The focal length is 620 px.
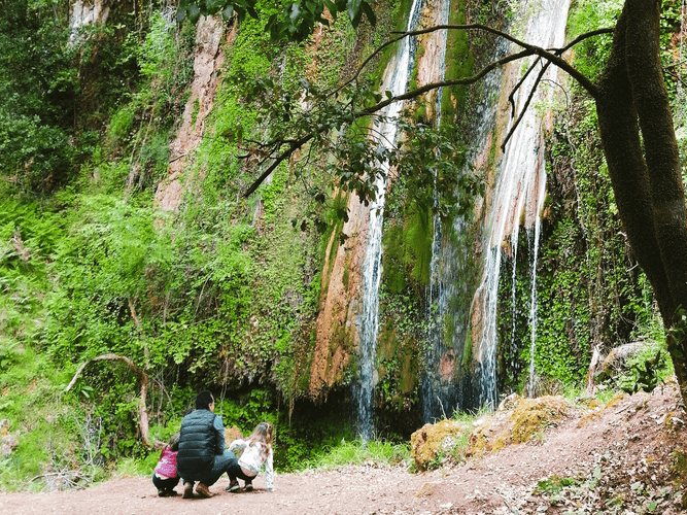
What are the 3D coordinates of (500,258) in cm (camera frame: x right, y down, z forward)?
(232, 1, 914)

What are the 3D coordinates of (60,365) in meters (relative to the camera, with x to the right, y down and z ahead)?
(-5.97, 2.27, 13.04)

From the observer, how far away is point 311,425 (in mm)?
11127

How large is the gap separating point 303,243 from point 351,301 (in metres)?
2.06

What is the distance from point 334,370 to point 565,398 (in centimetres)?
414

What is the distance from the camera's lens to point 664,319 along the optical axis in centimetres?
386

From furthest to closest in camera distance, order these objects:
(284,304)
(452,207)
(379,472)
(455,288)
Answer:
1. (284,304)
2. (455,288)
3. (379,472)
4. (452,207)

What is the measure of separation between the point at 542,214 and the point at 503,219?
1.96ft

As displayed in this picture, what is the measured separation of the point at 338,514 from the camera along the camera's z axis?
207 inches

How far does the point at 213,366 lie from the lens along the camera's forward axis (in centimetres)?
1199

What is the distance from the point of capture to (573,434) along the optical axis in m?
5.61

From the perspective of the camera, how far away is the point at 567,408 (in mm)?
6324

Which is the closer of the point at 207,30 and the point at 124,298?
the point at 124,298

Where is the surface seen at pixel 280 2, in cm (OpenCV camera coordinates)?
(-48, -194, 469)

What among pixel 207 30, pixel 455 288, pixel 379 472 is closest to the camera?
pixel 379 472

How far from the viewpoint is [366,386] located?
10.2 metres

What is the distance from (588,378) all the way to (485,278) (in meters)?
2.25

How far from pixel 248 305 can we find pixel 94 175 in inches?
293

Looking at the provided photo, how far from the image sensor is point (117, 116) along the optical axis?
17.4m

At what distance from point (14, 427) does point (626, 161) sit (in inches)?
453

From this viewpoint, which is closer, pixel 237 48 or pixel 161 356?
pixel 161 356

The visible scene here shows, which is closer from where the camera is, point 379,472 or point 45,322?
point 379,472

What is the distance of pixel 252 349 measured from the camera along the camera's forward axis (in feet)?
38.2
